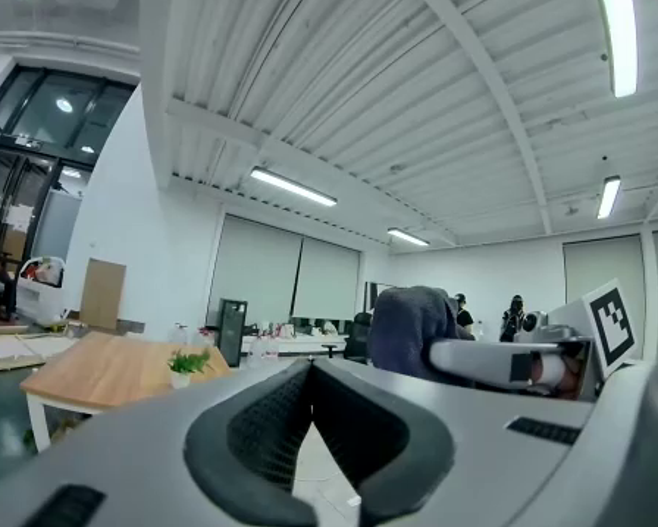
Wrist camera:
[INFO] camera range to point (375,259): 6.08 meters
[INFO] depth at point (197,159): 2.75 meters
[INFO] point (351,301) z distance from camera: 5.78 meters
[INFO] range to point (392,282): 6.12 meters
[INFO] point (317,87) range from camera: 1.55 meters
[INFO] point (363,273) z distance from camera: 5.83 meters
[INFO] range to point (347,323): 5.72 meters
